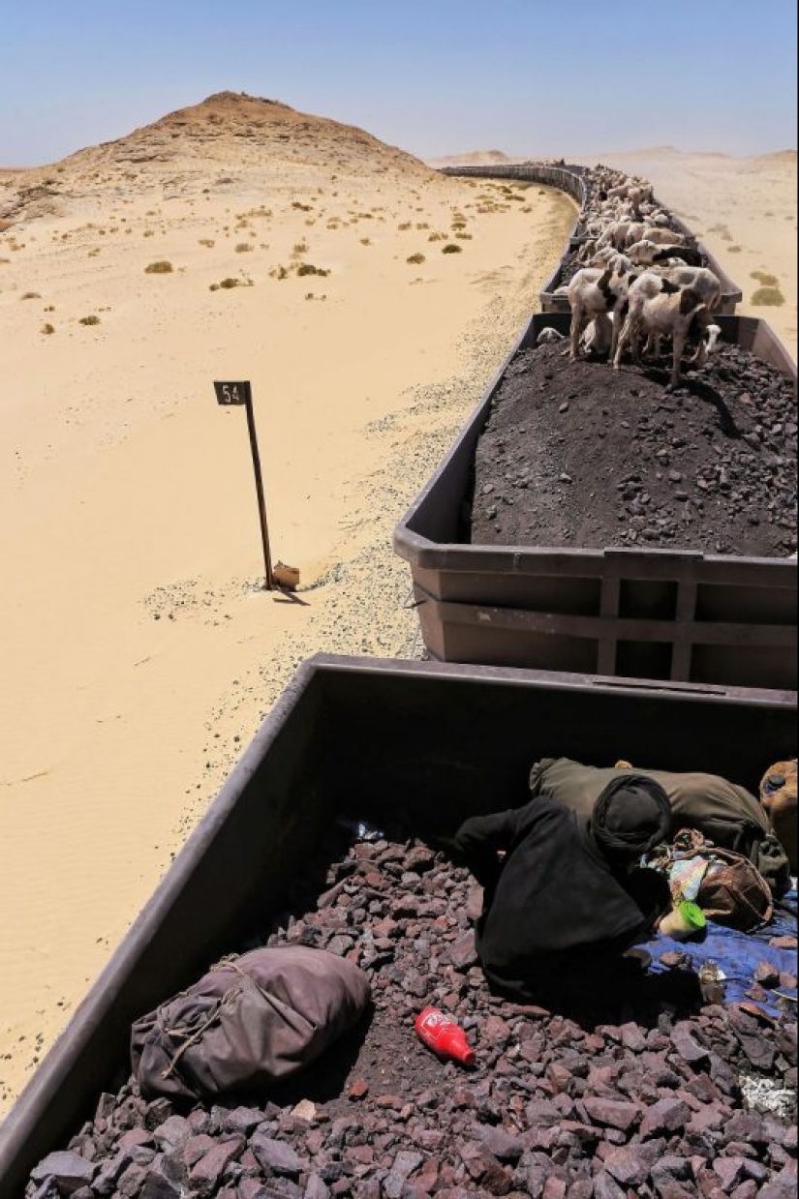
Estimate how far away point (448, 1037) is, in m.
3.389
